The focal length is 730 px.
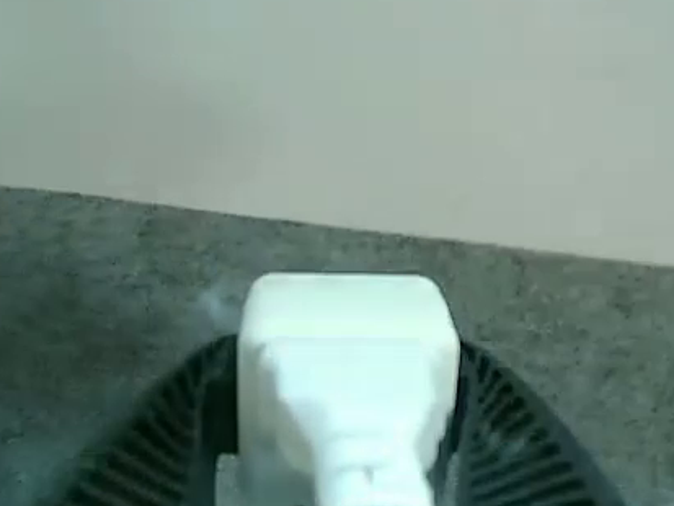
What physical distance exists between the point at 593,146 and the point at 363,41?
110mm

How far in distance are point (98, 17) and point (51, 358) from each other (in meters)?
0.123

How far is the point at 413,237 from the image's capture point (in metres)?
0.333

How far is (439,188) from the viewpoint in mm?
319

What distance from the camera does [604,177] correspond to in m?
0.316

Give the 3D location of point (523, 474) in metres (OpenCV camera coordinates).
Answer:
(0.023, 0.027, 0.092)

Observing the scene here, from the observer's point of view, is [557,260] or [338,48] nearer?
[338,48]

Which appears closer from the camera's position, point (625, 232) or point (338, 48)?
point (338, 48)

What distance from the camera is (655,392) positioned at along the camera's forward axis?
29.9 centimetres

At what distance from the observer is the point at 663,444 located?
0.286 meters

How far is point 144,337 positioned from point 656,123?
221mm

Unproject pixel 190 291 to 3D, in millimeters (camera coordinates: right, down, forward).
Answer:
(-59, 15, 298)

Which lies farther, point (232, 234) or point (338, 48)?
point (232, 234)

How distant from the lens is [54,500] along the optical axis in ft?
0.291

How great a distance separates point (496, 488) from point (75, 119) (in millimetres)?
248

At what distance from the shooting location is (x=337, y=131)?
0.299 m

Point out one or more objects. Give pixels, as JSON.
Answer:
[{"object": "white plug", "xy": [350, 382]}]

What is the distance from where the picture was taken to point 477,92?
285 millimetres
